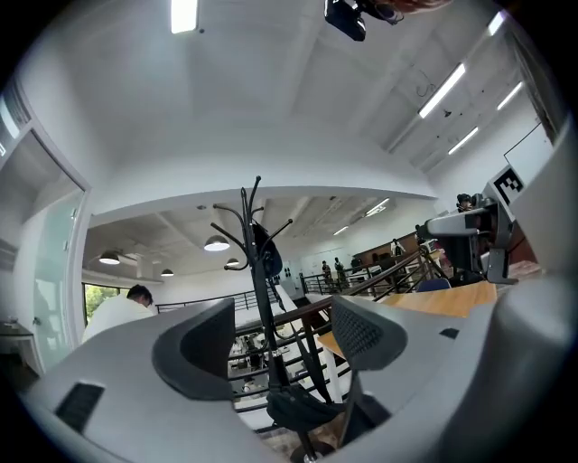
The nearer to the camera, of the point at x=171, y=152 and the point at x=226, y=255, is the point at x=171, y=152.
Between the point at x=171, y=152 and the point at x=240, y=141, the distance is 0.85 m.
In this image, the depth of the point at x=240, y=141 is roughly 1.49 m.
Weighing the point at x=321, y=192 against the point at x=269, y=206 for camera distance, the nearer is the point at x=321, y=192.
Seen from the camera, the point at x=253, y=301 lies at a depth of 5.76 m.
